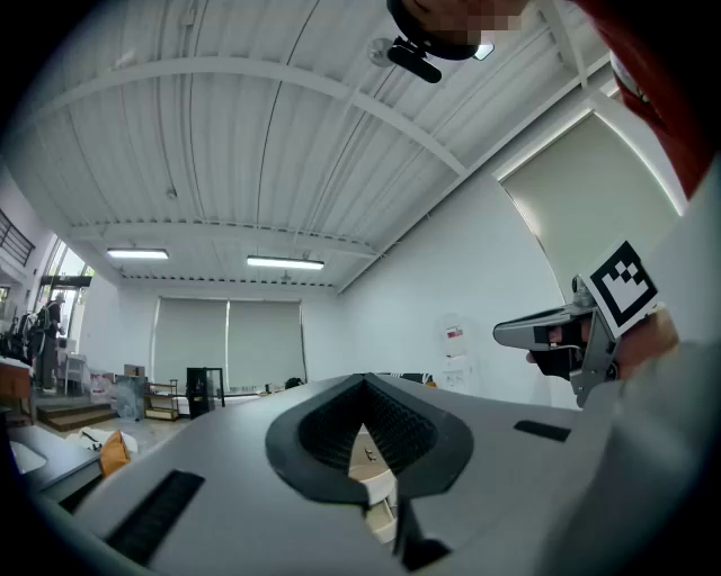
Operator: What depth would a depth sensor at the camera report for pixel (230, 392) in meters? Digits only.
Robot: 2.82
Operator: Give me the depth of pixel (416, 192). Measure in meters. Digits only.
Robot: 2.04
Operator: What's the camera-distance offset of pixel (366, 363) beyond pixel (370, 232) in meters? Digits only.
Robot: 0.70
Operator: Would pixel (375, 246) be farther from the viewpoint than pixel (419, 366)? True or false?
Robot: True
Operator: Can you measure pixel (370, 232) to pixel (375, 246) in meters? Digits only.
Robot: 0.37
